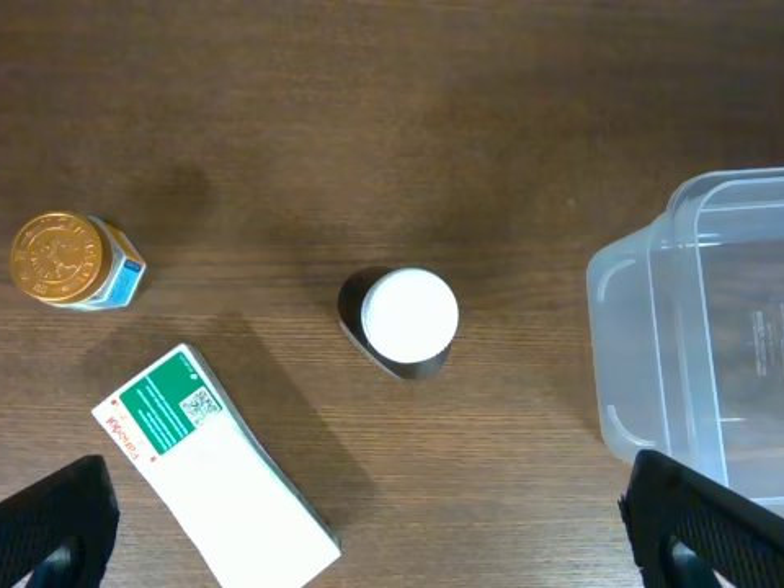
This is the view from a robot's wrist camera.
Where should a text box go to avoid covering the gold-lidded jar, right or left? right
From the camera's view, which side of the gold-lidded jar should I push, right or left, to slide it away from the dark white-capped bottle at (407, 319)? right
